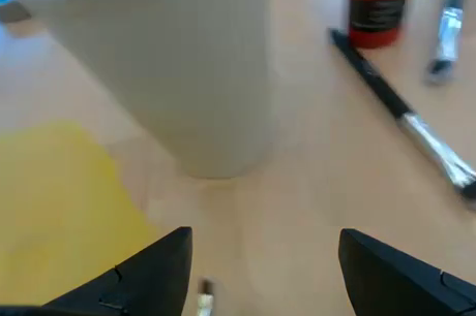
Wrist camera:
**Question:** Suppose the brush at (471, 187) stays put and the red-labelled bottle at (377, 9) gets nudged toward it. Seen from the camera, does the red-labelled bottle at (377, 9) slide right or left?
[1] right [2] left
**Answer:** 1

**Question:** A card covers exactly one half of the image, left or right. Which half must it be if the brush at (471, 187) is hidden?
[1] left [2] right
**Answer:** 2

